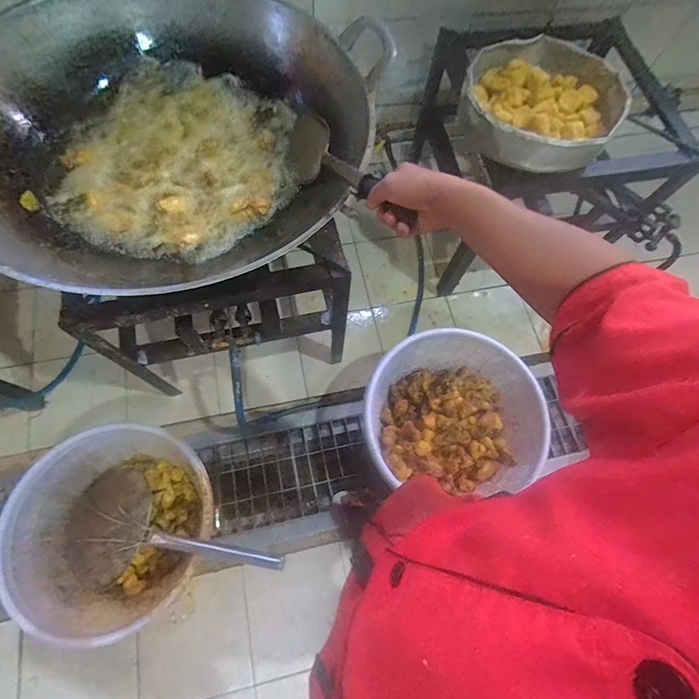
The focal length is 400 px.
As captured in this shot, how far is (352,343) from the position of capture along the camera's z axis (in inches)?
58.07

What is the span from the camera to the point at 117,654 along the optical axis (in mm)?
1092

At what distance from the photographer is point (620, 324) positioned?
0.977 ft

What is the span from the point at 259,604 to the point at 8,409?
1027 mm

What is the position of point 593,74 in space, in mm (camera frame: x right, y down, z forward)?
(655, -738, 1062)

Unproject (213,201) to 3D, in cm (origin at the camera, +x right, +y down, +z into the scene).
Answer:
(-30.3, -33.0, 88.5)

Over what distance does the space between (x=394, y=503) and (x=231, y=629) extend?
0.95 m

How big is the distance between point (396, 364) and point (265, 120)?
0.74m

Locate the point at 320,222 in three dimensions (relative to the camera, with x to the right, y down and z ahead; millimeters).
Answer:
(-48, -208, 651)

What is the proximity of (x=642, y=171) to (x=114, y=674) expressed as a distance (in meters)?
2.02

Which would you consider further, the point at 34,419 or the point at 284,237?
the point at 34,419

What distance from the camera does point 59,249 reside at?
0.77 metres

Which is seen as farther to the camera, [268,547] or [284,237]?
[268,547]

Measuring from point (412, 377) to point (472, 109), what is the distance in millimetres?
748

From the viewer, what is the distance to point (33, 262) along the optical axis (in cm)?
72.3

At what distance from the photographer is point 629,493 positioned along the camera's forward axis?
20.0 centimetres

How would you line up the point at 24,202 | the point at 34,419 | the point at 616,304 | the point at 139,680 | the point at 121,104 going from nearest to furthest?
the point at 616,304
the point at 24,202
the point at 121,104
the point at 139,680
the point at 34,419

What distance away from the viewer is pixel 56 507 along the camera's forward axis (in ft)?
3.52

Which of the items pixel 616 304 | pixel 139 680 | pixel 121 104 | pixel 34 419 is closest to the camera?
pixel 616 304

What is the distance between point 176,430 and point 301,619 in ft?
2.34

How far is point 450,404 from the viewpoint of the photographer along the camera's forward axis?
1152mm

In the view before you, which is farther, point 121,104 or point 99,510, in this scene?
point 99,510

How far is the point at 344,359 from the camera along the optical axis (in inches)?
57.51
